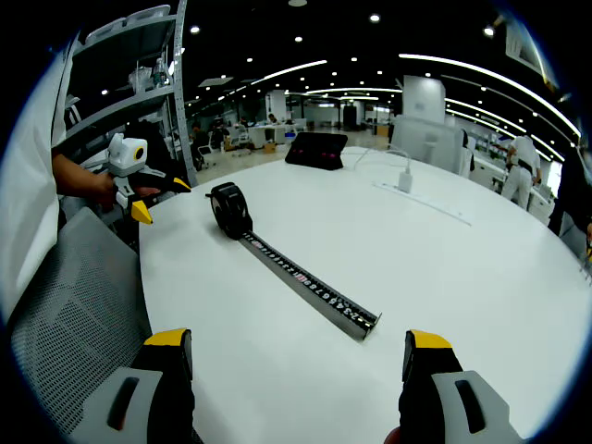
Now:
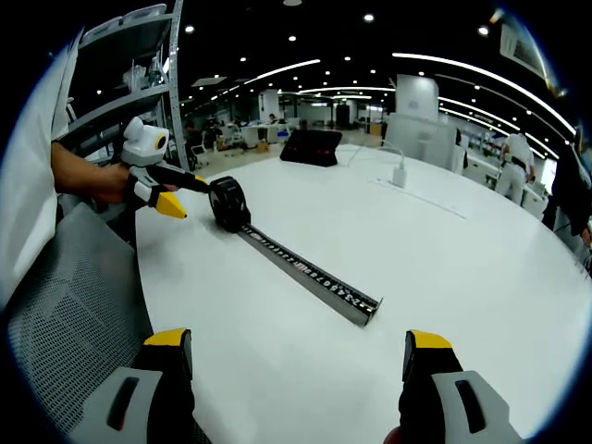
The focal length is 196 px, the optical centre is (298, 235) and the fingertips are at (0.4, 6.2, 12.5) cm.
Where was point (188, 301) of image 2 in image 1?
[188, 308]
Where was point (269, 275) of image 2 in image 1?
[269, 283]
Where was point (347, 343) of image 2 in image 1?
[345, 354]
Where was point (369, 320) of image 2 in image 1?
[367, 335]
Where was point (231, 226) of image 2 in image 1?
[233, 233]
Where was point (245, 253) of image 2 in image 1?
[246, 261]
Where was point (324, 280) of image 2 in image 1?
[323, 293]
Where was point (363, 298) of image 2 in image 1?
[362, 312]
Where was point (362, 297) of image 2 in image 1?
[360, 311]
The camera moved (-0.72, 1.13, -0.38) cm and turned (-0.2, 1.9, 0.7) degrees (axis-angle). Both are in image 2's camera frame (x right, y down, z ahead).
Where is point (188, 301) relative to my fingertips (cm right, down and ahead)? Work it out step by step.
Match in image 1: (188, 308)
Lens distortion: too large to triangulate
Estimated depth ≈ 19.7 cm
Right of the camera ≈ -13.1 cm
Down from the camera ≈ 7.7 cm
Offset = (right, down, depth) - fingertips = (-13.1, 7.7, 19.7) - (0.4, 6.2, 12.5) = (-13.5, 1.5, 7.2) cm
Between the fingers? no
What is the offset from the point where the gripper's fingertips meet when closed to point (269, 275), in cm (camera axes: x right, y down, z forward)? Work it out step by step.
Match in image 1: (269, 283)
Lens distortion: small
Corrected for the turn = (269, 283) rotated by (0.2, -1.9, -0.7) degrees = (263, 283)
Shift in y = 283 - 275 = 8 px, too small to triangulate
Estimated depth ≈ 23.3 cm
Right of the camera = (x - centre x) * depth / focal length = (269 - 298) * 23.3 / 196 = -3.4 cm
Down from the camera = (y - centre y) * depth / focal length = (275 - 235) * 23.3 / 196 = 4.8 cm
Offset = (right, down, depth) - fingertips = (-3.4, 4.8, 23.3) - (0.4, 6.2, 12.5) = (-3.8, -1.4, 10.8) cm
Between the fingers? no
